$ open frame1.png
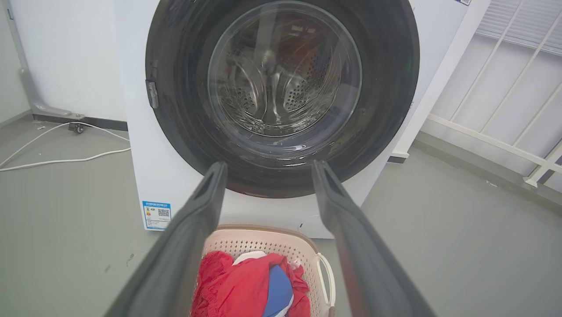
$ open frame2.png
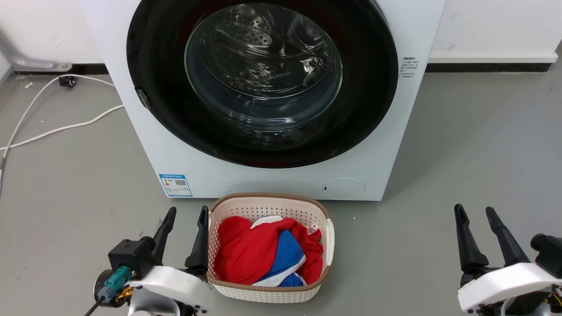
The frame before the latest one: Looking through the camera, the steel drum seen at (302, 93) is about 477 millimeters away.
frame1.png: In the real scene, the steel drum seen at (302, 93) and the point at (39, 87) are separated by 1188 millimeters, point to point.
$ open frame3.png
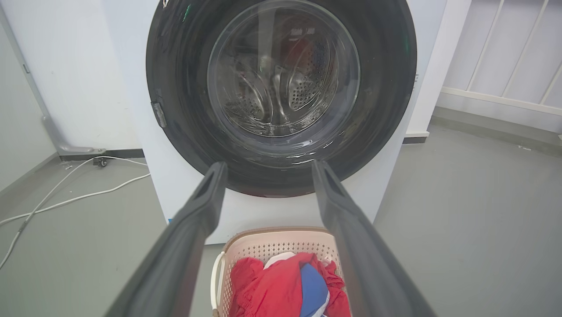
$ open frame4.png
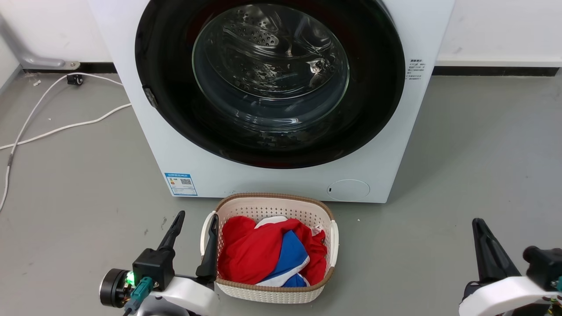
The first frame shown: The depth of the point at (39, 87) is 893 millimeters.
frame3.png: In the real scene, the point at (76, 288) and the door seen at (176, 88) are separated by 619 millimeters, point to point.
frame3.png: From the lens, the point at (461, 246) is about 671 millimeters away.
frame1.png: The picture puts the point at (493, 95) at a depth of 1465 millimeters.
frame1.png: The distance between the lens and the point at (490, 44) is 1398 millimeters.
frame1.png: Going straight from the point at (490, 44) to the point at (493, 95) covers 353 millimeters.
